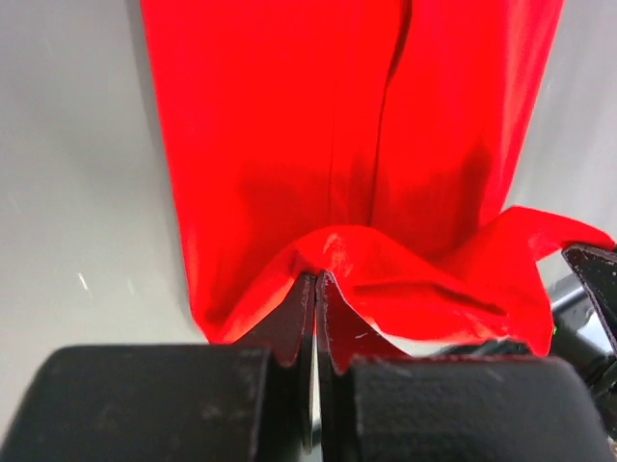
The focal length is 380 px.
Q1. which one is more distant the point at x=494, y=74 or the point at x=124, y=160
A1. point at x=494, y=74

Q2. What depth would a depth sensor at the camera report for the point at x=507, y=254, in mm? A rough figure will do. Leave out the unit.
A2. 213

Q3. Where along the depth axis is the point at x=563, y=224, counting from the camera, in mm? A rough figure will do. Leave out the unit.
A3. 215

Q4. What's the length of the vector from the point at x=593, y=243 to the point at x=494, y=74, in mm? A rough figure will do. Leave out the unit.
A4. 110

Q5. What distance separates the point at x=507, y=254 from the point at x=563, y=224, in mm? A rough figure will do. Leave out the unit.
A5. 38

